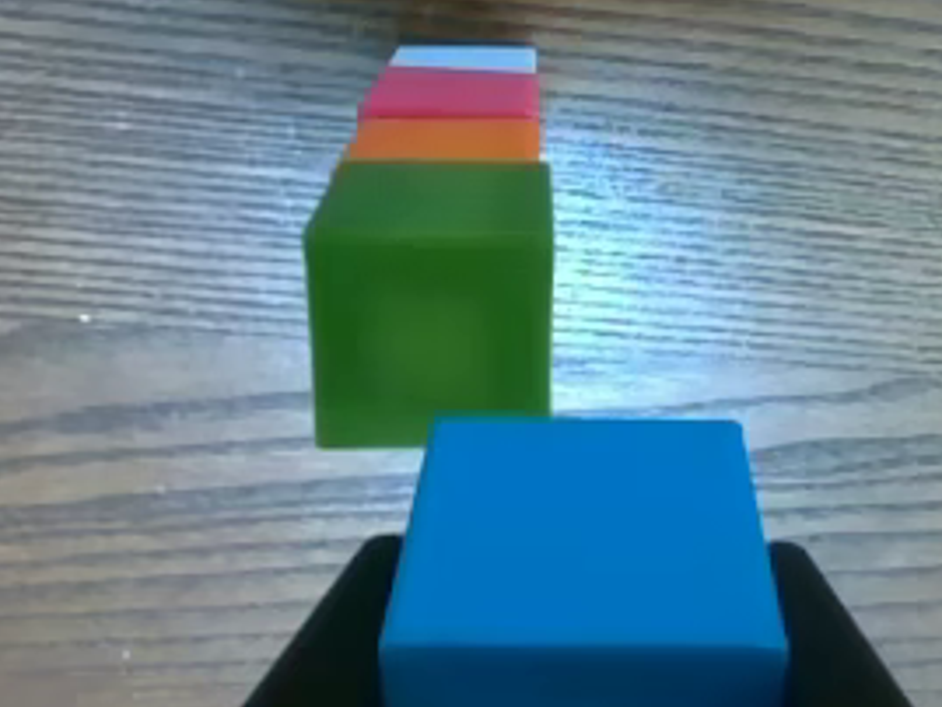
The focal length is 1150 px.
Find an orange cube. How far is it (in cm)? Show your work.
Location: (390, 138)
Endpoints: (355, 140), (537, 140)
Apparent size = 537 - 355 = 182 px
Physical size ~ 2.4 cm
Distance = focal length * physical size / apparent size = 1150 * 2.4 / 182 = 15.2 cm
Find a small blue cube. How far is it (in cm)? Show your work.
Location: (586, 649)
Endpoints: (383, 644), (786, 644)
Apparent size = 786 - 383 = 403 px
Physical size ~ 2.7 cm
Distance = focal length * physical size / apparent size = 1150 * 2.7 / 403 = 7.7 cm
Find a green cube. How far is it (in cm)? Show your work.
Location: (428, 229)
Endpoints: (309, 304), (551, 304)
Apparent size = 551 - 309 = 242 px
Physical size ~ 2.6 cm
Distance = focal length * physical size / apparent size = 1150 * 2.6 / 242 = 12.4 cm
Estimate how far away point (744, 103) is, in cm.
21.9
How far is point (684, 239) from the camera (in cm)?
22.9
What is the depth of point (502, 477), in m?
0.09
